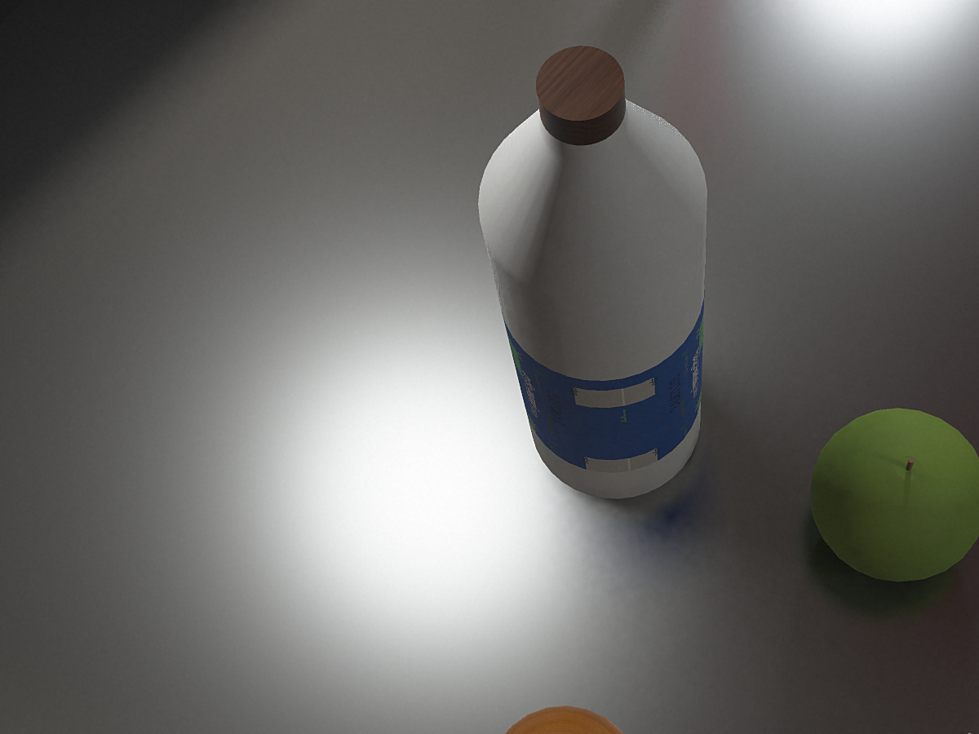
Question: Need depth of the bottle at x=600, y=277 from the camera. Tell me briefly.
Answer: 57.9 cm or so.

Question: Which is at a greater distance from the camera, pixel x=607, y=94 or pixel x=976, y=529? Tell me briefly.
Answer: I think pixel x=976, y=529.

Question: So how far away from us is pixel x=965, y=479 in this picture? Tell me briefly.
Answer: Around 71.1 cm.

